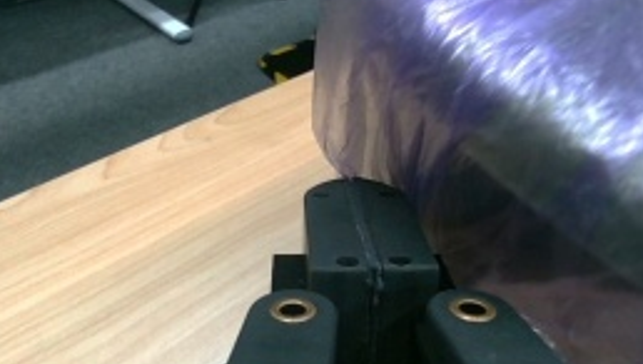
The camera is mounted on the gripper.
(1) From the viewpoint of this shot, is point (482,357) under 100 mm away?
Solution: yes
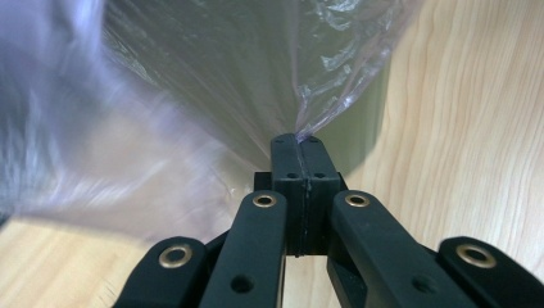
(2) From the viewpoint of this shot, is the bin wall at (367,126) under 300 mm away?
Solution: yes
